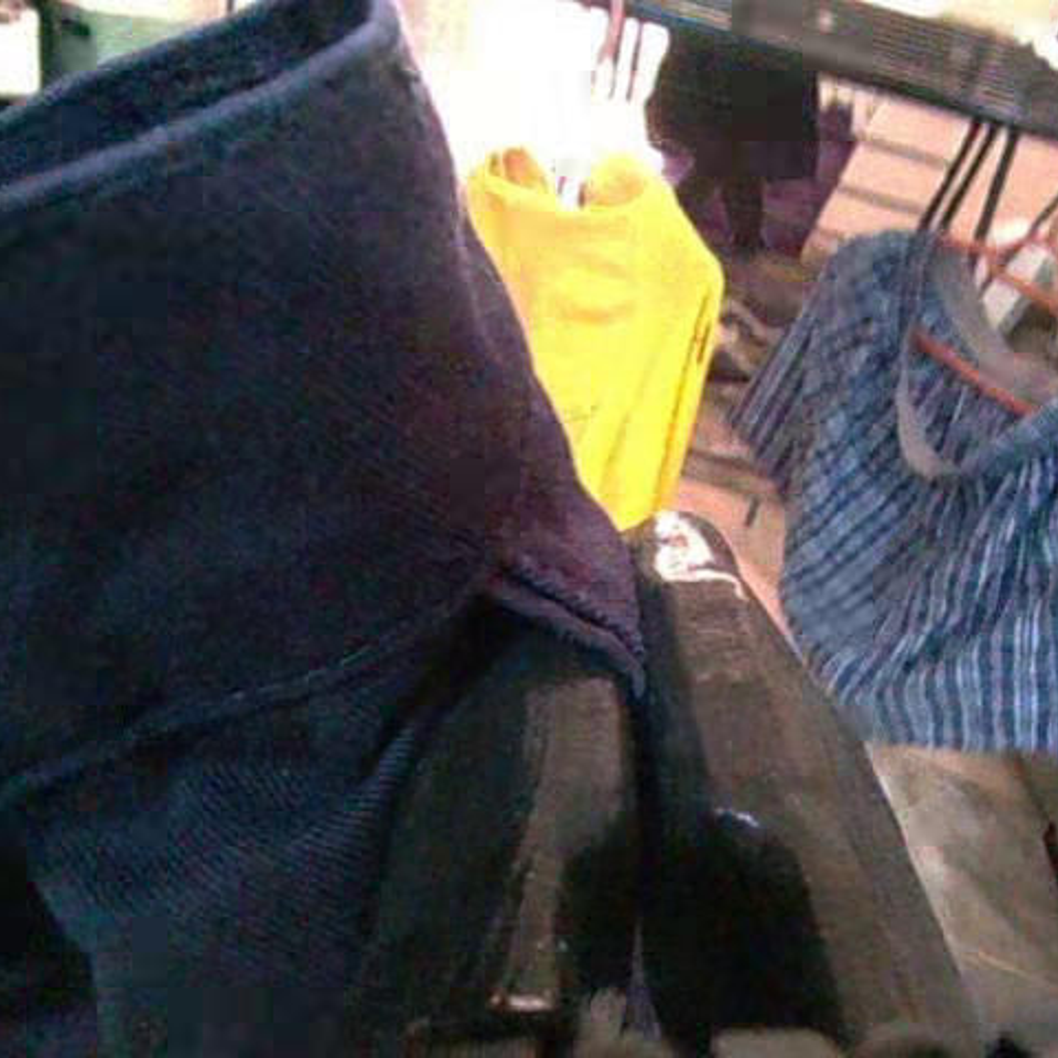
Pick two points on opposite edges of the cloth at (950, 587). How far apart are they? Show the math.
Actual span ≈ 30.2 cm
Endpoints: (910, 740), (1013, 355)
Span in pixels = √((1013 − 910)² + (740 − 355)²) = 399 px
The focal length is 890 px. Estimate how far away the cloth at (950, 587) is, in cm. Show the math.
Distance from the camera = focal length × actual span / span in pixels = 890 × 30.2 / 399 = 67.4 cm
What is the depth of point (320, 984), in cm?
7.3
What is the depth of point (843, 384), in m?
0.725
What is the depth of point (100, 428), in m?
0.060
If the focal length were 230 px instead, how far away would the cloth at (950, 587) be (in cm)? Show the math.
Distance from the camera = focal length × actual span / span in pixels = 230 × 30.2 / 399 = 17.4 cm
